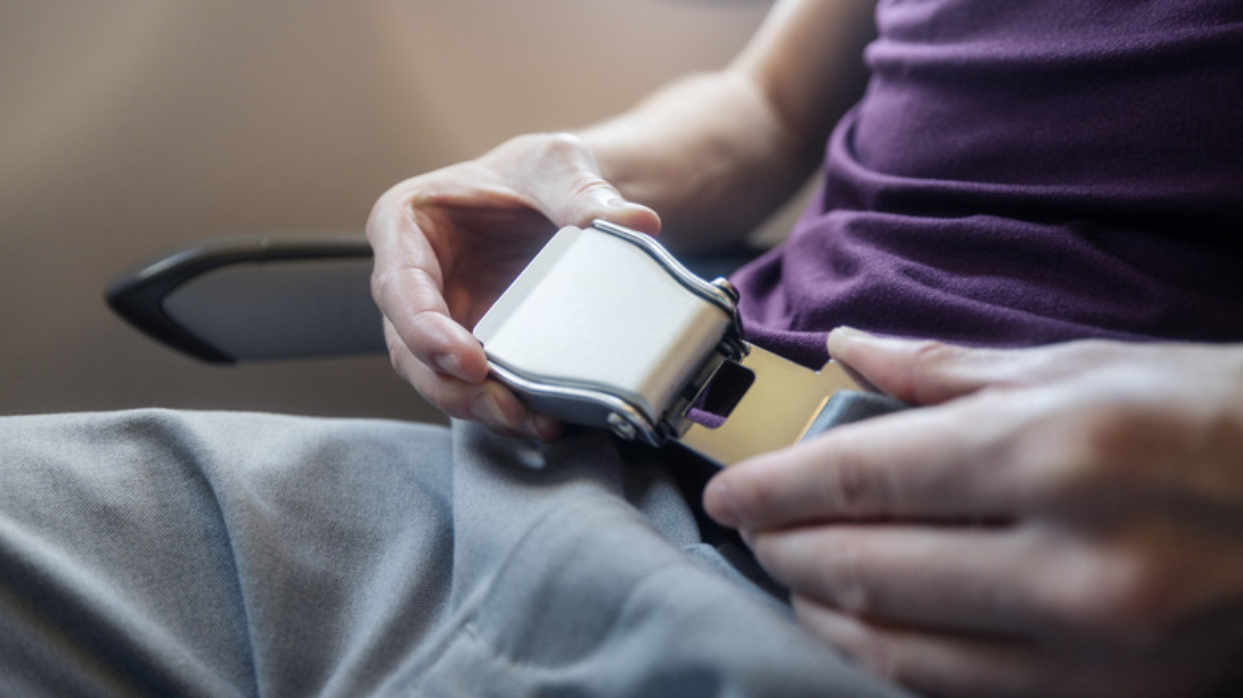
Seen from the camera, the metal seatbelt buckle at 654,351 lies at a depth of 24 centimetres.
The camera's distance to the black armrest at 278,297 comes out to 36 centimetres.
The metal seatbelt buckle at 654,351 and the black armrest at 278,297 are 17 centimetres apart.
Pixel 322,593 appears at a camera distance of 24 centimetres.
Comparing pixel 1140,407 with pixel 1229,287, the nearer to the camera is pixel 1140,407.
From where the picture was taken, pixel 1240,110 is about 24 centimetres away.
The distance from pixel 322,593 to pixel 1229,287 is 22 centimetres.
The direct distance between pixel 1140,407 and pixel 1240,110 works out to 10 centimetres.
